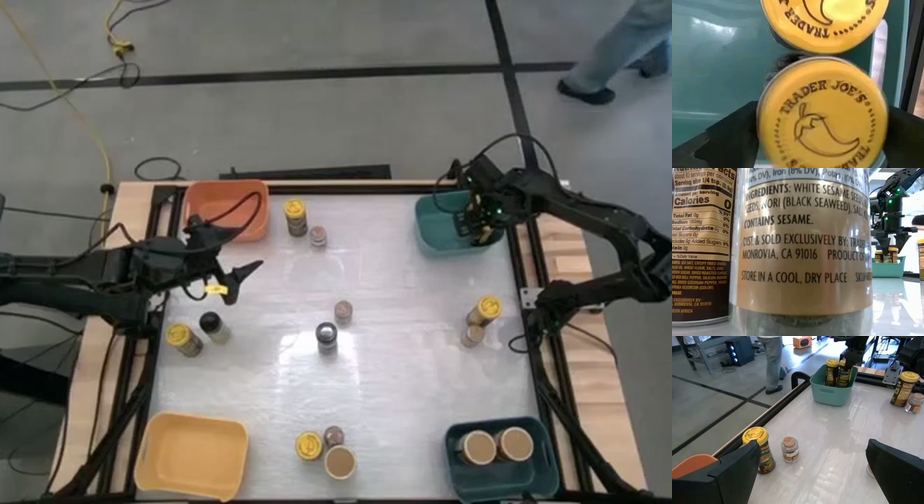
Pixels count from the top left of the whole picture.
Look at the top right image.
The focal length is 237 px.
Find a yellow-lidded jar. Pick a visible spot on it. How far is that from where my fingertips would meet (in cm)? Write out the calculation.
Where the fingertips would meet: at (820, 110), depth ≈ 10.9 cm
Yellow-lidded jar: at (822, 121), depth ≈ 8.6 cm
Forward = object depth - fingertip depth = 8.6 - 10.9 = -2.3 cm
Right of the fingertips ≈ -0.2 cm
Down from the fingertips ≈ 0.0 cm
Straight-line distance = sqrt(forward^2 + right^2 + down^2) = sqrt((-2.3)^2 + (-0.2)^2 + 0.0^2) = 2.3 cm
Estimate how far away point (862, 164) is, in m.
0.090
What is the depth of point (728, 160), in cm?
6.8
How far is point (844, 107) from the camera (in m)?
0.086
